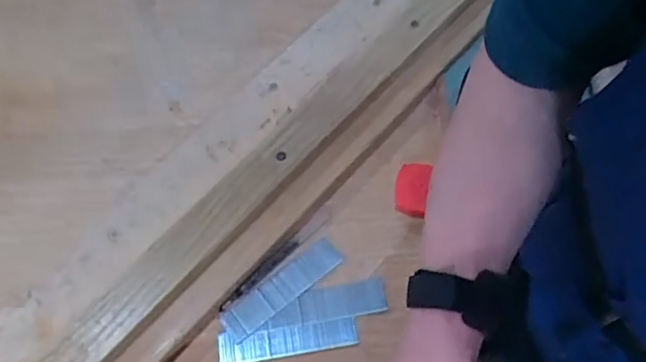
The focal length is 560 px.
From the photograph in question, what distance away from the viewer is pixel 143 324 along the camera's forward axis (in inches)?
17.63

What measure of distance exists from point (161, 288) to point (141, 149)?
0.145 meters

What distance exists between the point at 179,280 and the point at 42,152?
20.0 cm

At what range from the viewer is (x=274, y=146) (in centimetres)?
49.5

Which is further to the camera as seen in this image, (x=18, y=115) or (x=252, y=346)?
(x=18, y=115)

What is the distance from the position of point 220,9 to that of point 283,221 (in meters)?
0.271

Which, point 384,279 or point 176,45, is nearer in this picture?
point 384,279

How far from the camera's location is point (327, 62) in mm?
549

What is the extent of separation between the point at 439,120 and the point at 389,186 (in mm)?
93

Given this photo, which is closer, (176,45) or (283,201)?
(283,201)

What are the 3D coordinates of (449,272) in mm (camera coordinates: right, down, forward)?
(82, 59, 359)

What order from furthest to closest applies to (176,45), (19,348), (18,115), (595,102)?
(176,45), (18,115), (19,348), (595,102)

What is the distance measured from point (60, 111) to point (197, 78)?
0.135 metres

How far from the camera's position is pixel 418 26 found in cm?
55.1

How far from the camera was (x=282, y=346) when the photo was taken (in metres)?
0.472

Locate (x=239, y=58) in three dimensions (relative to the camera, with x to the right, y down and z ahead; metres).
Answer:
(-0.086, -0.126, 0.581)

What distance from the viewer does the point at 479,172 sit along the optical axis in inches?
14.11

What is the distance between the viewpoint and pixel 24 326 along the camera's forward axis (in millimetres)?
451

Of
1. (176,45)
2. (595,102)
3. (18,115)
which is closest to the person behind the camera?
(595,102)

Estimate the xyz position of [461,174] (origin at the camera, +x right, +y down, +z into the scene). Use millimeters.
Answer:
(91, -4, 363)

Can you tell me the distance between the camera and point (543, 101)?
0.351 m

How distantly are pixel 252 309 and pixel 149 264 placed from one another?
9.5cm

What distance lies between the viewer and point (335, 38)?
1.817 ft
